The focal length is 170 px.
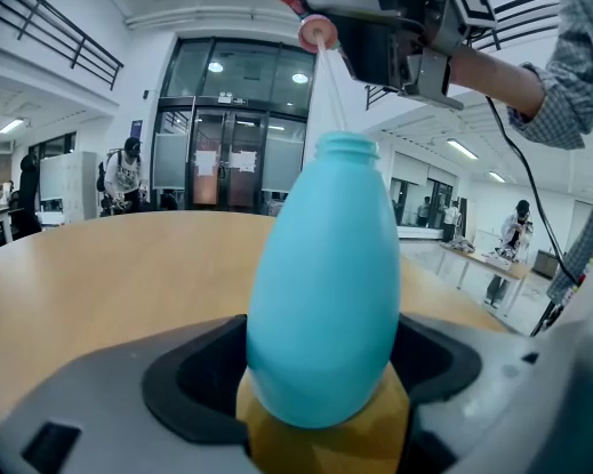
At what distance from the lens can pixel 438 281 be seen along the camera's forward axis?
0.842ft

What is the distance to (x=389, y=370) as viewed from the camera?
0.106m

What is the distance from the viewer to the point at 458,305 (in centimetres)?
18.0

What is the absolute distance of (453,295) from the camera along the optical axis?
0.681 ft

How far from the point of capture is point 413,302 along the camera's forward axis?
0.197m

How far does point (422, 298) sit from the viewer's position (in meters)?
0.204

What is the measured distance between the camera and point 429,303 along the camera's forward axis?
192mm
